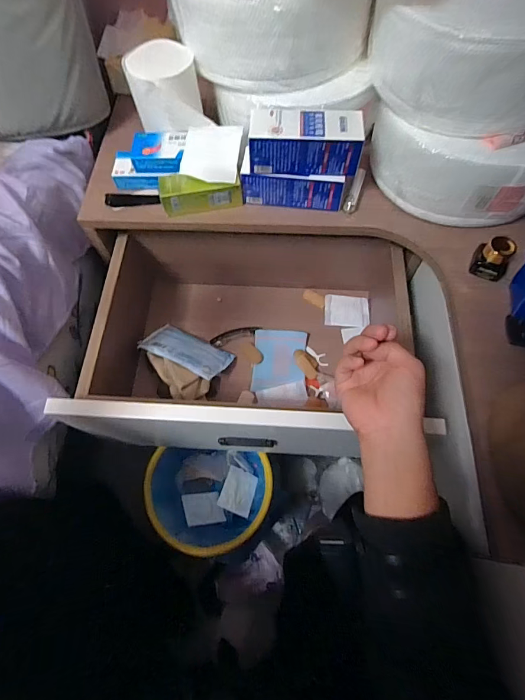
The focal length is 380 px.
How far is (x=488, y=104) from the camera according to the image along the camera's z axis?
1.303 ft

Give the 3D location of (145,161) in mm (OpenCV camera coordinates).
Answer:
(-160, -257, 511)

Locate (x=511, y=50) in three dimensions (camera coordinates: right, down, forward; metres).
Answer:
(0.234, -0.282, 0.353)

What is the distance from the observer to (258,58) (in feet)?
1.427

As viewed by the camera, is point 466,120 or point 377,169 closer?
point 466,120

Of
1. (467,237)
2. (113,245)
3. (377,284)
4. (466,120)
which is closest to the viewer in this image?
(466,120)

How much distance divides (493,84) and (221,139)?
0.317m

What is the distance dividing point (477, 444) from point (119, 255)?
0.541 metres

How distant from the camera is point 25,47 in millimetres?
461

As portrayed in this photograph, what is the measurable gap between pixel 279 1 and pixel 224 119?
0.575 feet

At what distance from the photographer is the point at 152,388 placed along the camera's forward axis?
64.4cm

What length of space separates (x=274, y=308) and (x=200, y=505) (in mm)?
380

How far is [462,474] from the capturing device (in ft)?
1.380

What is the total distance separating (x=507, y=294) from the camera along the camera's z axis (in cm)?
46.3

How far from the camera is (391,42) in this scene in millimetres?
409

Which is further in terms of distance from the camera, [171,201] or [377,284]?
[377,284]

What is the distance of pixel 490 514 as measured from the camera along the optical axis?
14.48 inches

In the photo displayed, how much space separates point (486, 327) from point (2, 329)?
0.568m

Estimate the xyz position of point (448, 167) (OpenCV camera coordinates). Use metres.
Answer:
(0.215, -0.212, 0.434)

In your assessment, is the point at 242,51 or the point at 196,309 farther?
the point at 196,309

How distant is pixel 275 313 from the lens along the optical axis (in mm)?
704

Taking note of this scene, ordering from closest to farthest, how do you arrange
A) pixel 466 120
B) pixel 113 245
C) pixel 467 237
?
pixel 466 120 < pixel 467 237 < pixel 113 245

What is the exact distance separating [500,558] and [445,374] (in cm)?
20.7
